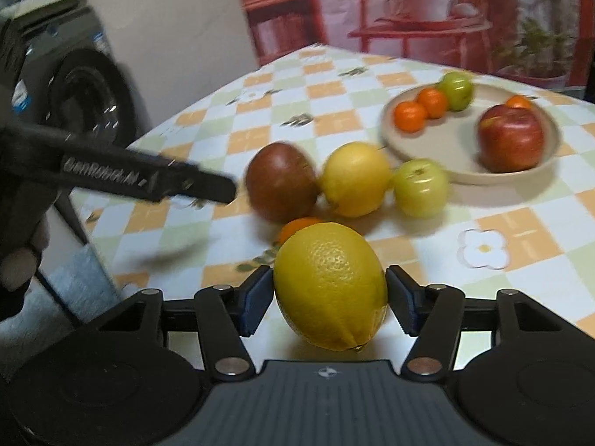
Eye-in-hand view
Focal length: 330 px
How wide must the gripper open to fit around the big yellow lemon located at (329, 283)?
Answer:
A gripper closing on the big yellow lemon located at (329, 283) needs an opening of about 4.5cm.
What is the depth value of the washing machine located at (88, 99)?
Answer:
The washing machine located at (88, 99) lies at roughly 100.1cm from the camera.
